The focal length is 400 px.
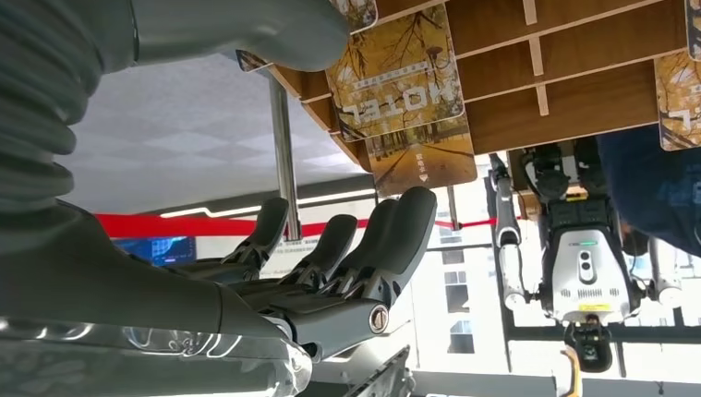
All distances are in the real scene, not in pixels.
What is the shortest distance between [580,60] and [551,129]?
3.8 centimetres

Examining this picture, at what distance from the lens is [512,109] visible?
19.9 centimetres

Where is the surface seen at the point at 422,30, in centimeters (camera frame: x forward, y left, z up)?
(16.0, -2.9, 6.7)

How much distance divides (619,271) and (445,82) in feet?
6.286

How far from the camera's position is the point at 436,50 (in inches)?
6.30

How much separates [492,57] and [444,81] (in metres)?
0.031

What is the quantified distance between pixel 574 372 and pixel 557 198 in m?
0.779

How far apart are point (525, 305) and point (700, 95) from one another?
190.4 centimetres

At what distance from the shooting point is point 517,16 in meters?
0.148

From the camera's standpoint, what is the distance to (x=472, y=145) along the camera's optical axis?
0.204 metres

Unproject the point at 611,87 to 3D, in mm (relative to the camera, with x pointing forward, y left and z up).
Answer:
(181, -119, 51)

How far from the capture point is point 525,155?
201.0cm

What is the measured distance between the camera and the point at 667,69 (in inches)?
6.48

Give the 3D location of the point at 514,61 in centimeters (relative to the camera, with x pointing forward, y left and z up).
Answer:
(17.1, -7.0, 5.9)

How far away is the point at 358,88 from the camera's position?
0.176 meters

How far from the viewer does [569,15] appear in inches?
5.57

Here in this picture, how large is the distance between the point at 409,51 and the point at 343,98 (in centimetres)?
3.5

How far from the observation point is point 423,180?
8.48 inches
